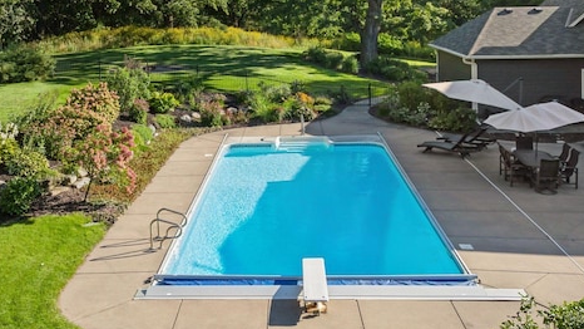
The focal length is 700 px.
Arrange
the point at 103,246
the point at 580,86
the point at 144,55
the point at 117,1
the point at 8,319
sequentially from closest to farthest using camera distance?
the point at 8,319, the point at 103,246, the point at 580,86, the point at 144,55, the point at 117,1

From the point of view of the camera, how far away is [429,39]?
151 ft

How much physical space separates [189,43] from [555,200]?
108ft

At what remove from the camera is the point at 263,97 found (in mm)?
27204

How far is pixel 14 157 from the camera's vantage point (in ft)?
52.1

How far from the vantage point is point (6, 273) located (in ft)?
37.7

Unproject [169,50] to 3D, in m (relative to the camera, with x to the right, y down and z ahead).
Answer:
(-6.97, -6.47, 40.47)

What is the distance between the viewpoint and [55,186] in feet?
51.9

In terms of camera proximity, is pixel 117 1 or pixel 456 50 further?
pixel 117 1

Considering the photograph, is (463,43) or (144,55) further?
(144,55)

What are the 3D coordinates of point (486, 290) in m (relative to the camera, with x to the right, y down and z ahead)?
(2.94, 1.90, 10.45)

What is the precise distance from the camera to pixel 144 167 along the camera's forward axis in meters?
18.8

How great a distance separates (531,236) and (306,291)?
5.31m

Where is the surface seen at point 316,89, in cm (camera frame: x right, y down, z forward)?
(108, -327, 3080)

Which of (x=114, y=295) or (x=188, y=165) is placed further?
(x=188, y=165)

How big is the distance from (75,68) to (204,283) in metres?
25.7

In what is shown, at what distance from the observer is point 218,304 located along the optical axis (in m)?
10.3

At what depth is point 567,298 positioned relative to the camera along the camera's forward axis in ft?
33.5

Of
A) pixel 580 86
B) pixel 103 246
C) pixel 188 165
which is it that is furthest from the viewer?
pixel 580 86

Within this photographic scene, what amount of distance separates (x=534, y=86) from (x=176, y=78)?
50.2ft

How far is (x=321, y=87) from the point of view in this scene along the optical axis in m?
31.6

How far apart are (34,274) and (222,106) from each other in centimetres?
1531

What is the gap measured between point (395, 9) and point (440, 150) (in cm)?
2061
